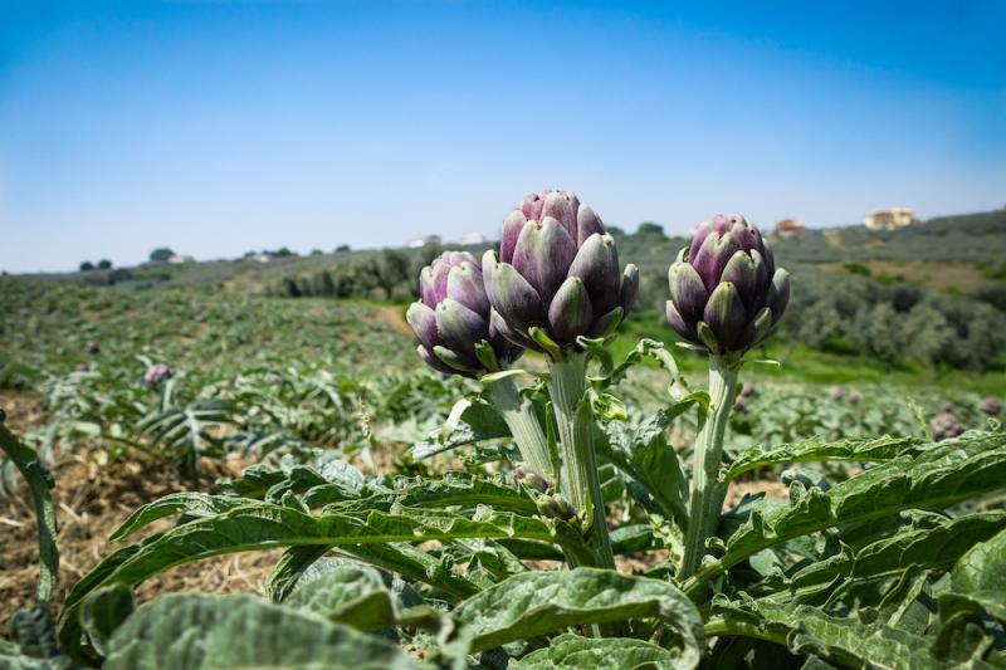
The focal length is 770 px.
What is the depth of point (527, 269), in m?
0.501
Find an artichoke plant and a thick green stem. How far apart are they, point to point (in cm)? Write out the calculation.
Artichoke plant: at (727, 329), depth ≈ 56.8 cm
Thick green stem: at (708, 464), depth ≈ 57.4 cm
Offset in the image plane ≈ 10.1 cm
Depth offset = 57.4 − 56.8 = 0.6 cm
Distance = √(offset in the image plane² + depth offset²) = √(10.1² + 0.6²) = 10.1 cm
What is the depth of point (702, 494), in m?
0.566
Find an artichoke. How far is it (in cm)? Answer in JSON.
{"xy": [556, 274], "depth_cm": 49.8}
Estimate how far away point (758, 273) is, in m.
0.566
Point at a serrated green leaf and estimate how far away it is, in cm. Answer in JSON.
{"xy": [287, 532], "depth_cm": 42.7}
